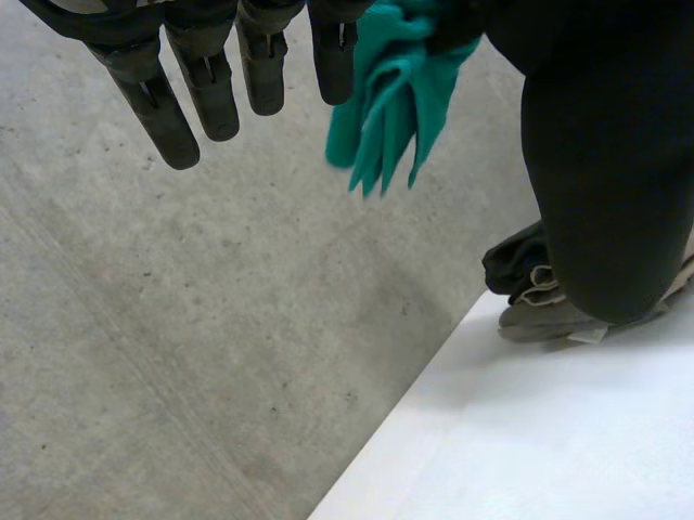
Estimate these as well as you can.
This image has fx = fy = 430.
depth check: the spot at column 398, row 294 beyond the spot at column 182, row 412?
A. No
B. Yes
B. Yes
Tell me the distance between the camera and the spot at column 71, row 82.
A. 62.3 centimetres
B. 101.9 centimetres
A. 62.3 centimetres
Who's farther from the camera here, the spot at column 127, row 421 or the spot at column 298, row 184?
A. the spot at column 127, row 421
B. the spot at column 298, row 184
B. the spot at column 298, row 184
